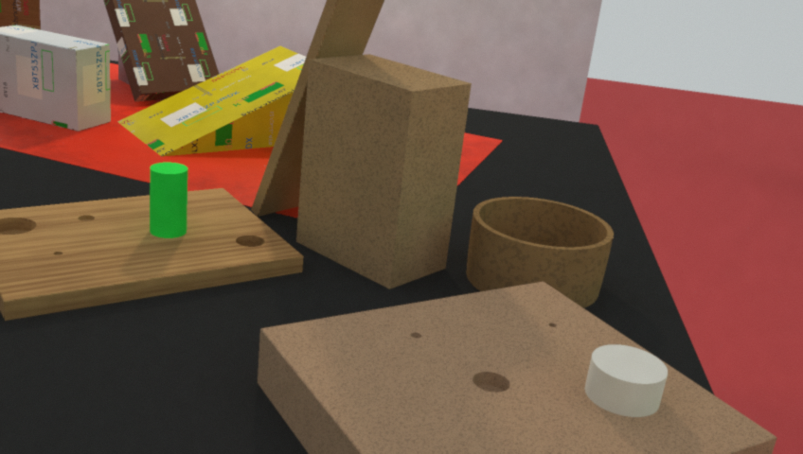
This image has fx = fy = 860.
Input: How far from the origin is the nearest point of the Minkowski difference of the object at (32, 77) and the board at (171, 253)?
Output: 205 mm
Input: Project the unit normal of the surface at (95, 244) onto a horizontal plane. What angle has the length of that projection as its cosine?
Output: 90°
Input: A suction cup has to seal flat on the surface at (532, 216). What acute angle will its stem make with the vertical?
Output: 89°
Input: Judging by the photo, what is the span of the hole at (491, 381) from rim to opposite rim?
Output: 18 mm
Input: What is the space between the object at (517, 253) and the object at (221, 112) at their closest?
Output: 278 mm
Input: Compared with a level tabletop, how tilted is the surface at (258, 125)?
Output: 90°
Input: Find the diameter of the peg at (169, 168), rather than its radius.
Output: 24 mm
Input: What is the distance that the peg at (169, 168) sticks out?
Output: 44 mm
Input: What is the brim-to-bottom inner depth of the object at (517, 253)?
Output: 42 mm
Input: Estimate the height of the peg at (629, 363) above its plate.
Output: 17 mm
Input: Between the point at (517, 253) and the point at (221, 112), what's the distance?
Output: 376 mm
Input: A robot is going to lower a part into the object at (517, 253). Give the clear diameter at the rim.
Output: 86 mm
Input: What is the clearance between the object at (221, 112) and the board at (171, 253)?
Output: 118 mm
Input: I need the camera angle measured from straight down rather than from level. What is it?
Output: 68°
